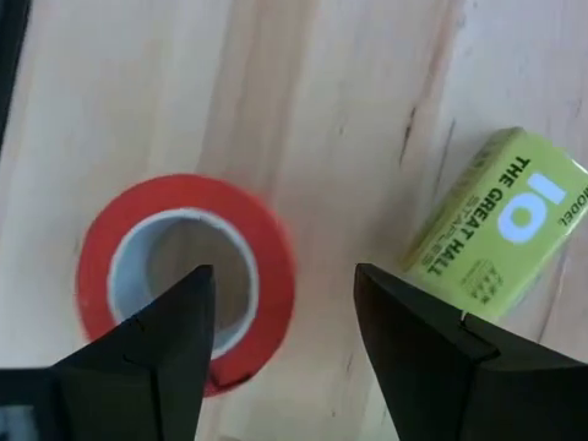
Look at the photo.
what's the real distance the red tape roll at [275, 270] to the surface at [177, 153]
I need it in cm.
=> 4.9
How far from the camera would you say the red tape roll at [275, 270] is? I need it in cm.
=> 10.1
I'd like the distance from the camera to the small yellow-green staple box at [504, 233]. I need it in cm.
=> 10.8
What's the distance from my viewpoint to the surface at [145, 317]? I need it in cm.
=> 7.2
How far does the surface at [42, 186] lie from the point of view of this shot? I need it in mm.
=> 119
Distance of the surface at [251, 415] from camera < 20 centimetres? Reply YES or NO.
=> YES
